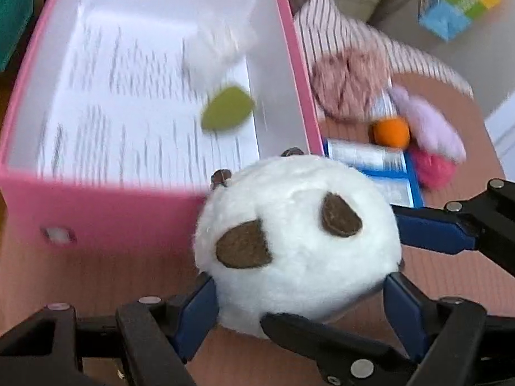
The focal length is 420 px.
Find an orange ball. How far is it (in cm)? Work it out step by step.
Pixel: (391, 133)
Edges: (369, 133), (410, 133)
Size in the image = 410 - 369 = 41 px
Actual size ~ 4.6 cm
Distance from the camera = focal length * actual size / size in the image = 420 * 4.6 / 41 = 47.1 cm
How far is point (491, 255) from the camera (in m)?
0.17
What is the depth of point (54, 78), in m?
0.32
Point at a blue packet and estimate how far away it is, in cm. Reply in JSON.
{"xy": [374, 162], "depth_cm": 42.2}
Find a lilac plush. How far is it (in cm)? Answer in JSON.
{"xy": [430, 123], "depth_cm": 44.0}
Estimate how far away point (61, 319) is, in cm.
8.2
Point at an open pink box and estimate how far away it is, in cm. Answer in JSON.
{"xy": [32, 106], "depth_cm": 24.6}
